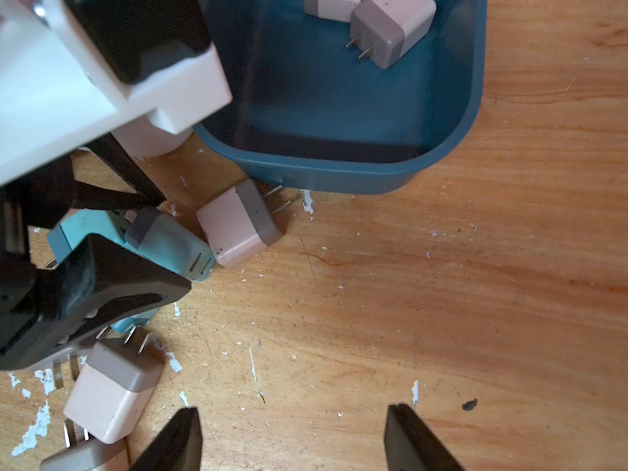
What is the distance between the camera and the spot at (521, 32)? About 0.253 m
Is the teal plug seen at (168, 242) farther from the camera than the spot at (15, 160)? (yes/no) Yes
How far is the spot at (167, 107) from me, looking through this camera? About 0.101 m
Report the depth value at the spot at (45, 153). About 0.094 m
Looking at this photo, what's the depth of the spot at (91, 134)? About 0.095 m
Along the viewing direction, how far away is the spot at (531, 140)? About 0.233 m
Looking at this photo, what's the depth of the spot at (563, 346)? About 0.202 m
